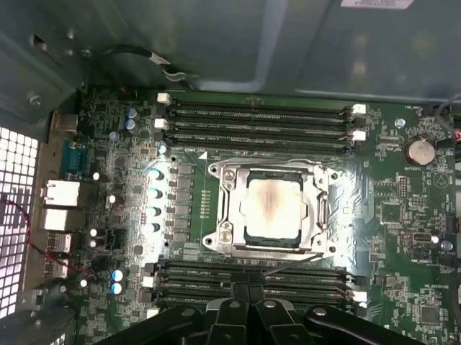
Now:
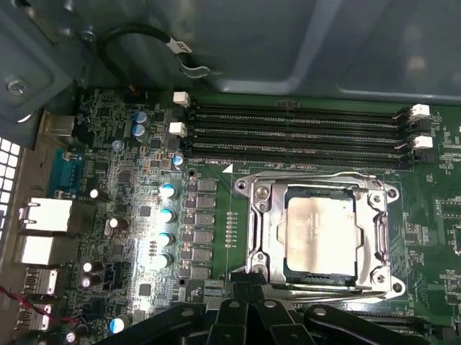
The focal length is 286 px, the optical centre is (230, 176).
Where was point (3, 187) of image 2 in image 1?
[28, 173]
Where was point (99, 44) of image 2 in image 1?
[95, 60]
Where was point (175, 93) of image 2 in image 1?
[159, 94]
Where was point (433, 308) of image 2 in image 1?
[358, 264]
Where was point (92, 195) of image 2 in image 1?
[95, 177]
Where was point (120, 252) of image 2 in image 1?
[118, 221]
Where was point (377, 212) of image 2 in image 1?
[320, 191]
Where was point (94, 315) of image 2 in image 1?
[100, 267]
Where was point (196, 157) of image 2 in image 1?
[177, 146]
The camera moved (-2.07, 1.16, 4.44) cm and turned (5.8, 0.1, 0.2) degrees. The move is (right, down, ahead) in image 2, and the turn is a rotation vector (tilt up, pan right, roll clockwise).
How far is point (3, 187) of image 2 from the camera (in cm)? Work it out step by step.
Same point in image 1: (28, 173)
Lens distortion: small
Without the rotation = (28, 173) rotated by (-5.8, -0.1, -0.2) degrees = (26, 203)
Disparity in x = 26 − 3 = 23 px
Pixels from centre = 26 − 230 = -204 px
Depth = (focal length × move right − pixels from centre × move ahead) / disparity = (286 × (-2.07) − (-204) × 4.44) / 23 = (-592.02 − (-905.76)) / 23 = 313.74 / 23 = 13.6 cm
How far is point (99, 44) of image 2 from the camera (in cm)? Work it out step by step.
Same point in image 1: (95, 60)
Lens distortion: small
Without the rotation = (95, 60) rotated by (-5.8, -0.1, -0.2) degrees = (99, 93)
Disparity in y = 93 − 44 = 49 px
Pixels from centre = 93 − 176 = -83 px
Depth = (focal length × move down − pixels from centre × move ahead) / disparity = (286 × 1.16 − (-83) × 4.44) / 49 = (331.76 − (-368.52)) / 49 = 700.28 / 49 = 14.3 cm
